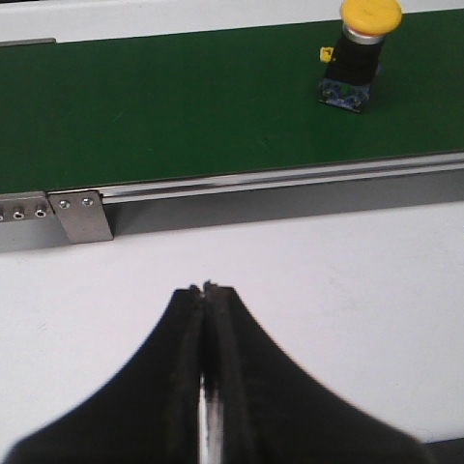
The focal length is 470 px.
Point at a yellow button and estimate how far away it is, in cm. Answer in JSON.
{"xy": [366, 16], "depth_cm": 30.8}
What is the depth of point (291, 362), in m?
0.082
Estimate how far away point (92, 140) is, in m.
0.344
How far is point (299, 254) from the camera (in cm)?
37.3
